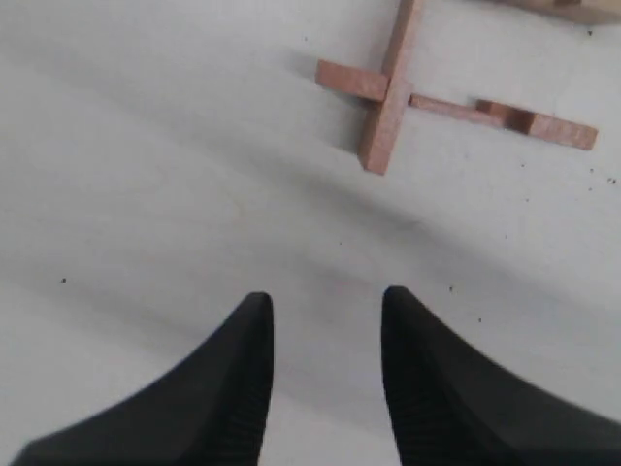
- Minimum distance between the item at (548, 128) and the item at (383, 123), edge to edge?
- 2.6 centimetres.
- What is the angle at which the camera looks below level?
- 70 deg.
